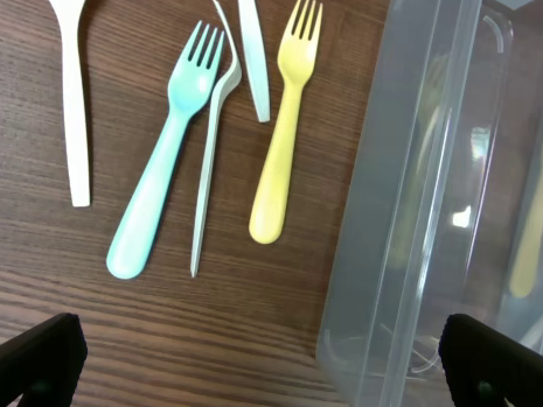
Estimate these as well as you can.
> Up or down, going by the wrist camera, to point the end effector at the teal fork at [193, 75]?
Up from the camera's view.
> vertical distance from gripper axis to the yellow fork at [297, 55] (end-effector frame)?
Around 1.8 inches up, I think.
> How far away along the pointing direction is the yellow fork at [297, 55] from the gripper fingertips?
I'd say 7.7 inches.
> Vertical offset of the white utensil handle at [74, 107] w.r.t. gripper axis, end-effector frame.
Nudge it 0.9 inches up.
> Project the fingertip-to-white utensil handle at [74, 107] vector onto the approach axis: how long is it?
5.7 inches ahead.
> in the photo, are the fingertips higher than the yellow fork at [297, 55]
No.
